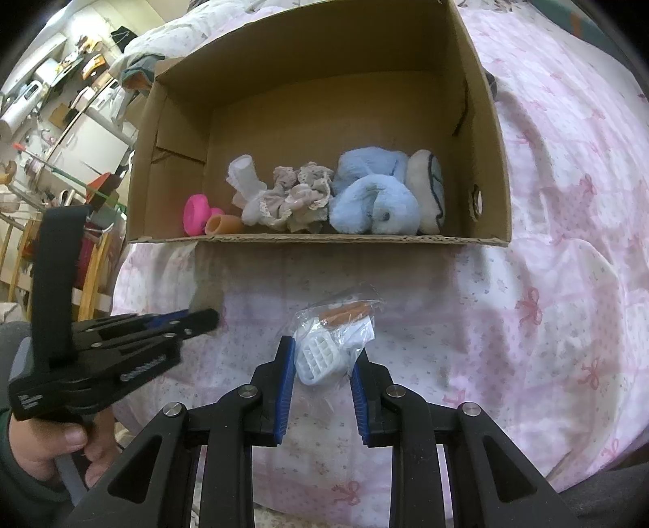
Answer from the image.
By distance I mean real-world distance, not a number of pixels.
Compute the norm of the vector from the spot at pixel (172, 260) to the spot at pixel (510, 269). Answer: about 32 centimetres
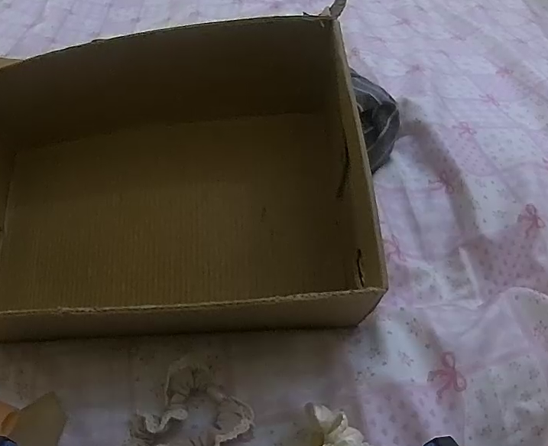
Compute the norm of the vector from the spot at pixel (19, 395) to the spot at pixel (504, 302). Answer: about 32 centimetres
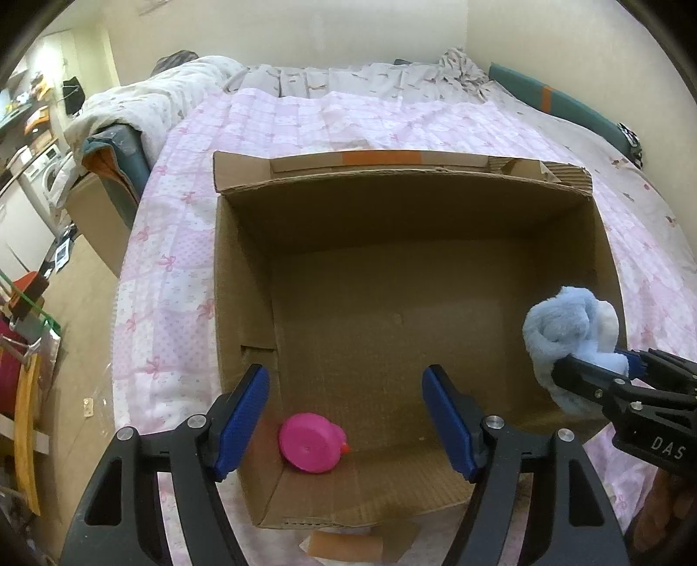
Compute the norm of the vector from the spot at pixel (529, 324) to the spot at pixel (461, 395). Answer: about 7 centimetres
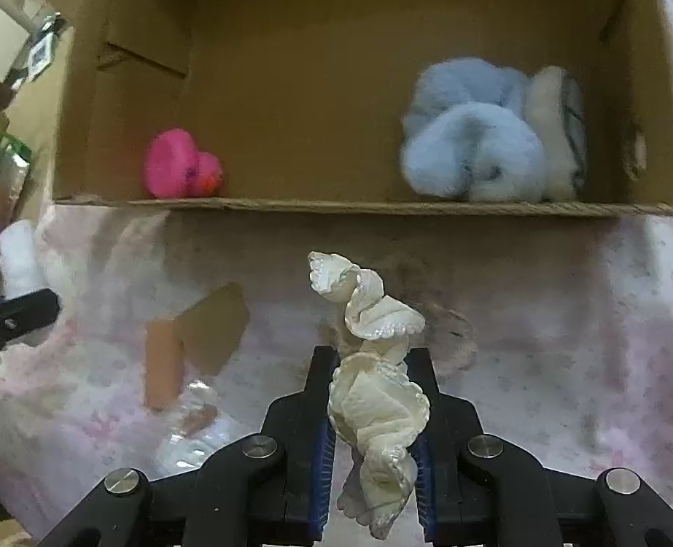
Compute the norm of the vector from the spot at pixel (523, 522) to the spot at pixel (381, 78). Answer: about 23 centimetres
